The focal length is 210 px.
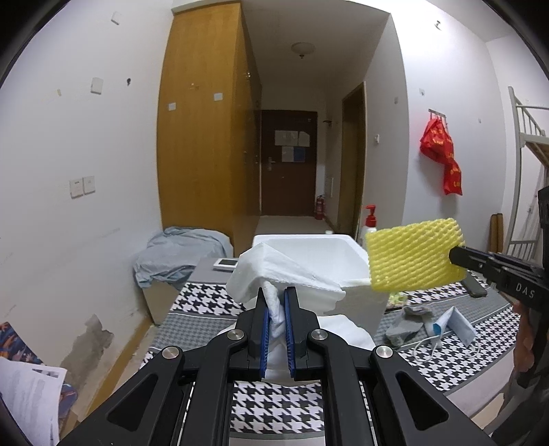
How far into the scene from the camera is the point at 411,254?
181mm

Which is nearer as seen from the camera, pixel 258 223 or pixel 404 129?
pixel 404 129

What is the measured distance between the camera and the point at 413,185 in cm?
129.6

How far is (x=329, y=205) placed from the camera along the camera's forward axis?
3512mm

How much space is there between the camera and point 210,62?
1085 millimetres

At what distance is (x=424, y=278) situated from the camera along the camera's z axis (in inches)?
6.59

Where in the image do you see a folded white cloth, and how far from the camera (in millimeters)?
[275, 274], 109 millimeters

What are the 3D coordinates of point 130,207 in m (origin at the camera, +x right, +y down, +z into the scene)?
(-0.910, -0.194, 1.078)

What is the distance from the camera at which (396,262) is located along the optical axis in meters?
0.185

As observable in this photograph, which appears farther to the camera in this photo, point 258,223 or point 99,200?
point 258,223

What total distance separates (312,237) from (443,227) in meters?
0.230

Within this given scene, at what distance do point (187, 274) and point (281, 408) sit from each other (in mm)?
1005

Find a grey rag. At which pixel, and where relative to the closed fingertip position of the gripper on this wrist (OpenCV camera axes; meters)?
(408, 324), offset (0.269, 0.141, 0.213)

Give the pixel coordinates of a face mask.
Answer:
(449, 324)

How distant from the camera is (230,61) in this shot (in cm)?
109.3

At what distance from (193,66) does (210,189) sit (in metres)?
1.008

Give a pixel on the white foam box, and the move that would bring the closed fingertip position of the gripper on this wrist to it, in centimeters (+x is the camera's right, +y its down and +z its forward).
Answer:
[360, 302], offset (9.8, 3.9, 9.3)

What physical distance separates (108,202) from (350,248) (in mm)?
1184

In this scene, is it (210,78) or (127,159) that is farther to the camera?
(210,78)

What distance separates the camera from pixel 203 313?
0.404 m

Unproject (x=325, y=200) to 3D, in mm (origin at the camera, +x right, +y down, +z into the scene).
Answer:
(921, -709, 3867)
